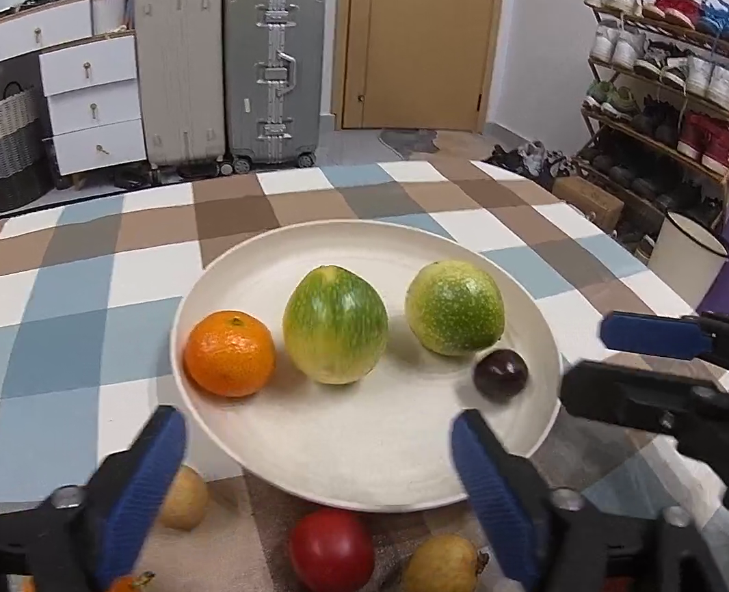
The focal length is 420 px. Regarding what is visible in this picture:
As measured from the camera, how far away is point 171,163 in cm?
145.1

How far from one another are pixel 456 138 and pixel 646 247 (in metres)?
1.456

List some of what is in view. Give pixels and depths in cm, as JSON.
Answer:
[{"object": "red tomato-like fruit", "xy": [331, 552], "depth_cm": 13.4}, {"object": "yellow-green round fruit", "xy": [336, 327], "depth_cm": 19.6}, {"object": "speckled green fruit", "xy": [456, 318], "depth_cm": 22.8}, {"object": "cream plate", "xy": [364, 474], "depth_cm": 19.1}, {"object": "mandarin", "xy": [230, 354], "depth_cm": 19.2}]

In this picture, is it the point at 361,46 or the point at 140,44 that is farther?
the point at 361,46

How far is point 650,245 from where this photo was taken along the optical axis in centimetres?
135.2

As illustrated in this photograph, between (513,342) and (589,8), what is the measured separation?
93.07 inches

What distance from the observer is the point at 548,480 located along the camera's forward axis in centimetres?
19.7

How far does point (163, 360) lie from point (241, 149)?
1.421 m

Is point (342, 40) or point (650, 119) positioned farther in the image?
point (342, 40)

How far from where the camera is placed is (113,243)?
0.320 m

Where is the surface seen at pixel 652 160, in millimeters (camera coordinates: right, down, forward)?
(1228, -562, 1402)

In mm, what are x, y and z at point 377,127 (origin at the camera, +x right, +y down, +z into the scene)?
(96, -1008, 2386)

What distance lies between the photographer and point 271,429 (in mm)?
202

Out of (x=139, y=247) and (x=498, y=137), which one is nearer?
(x=139, y=247)

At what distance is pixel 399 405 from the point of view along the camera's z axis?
0.738 feet

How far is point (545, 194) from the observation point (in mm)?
511

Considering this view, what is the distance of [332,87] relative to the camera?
2140 millimetres

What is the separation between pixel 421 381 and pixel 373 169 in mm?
323
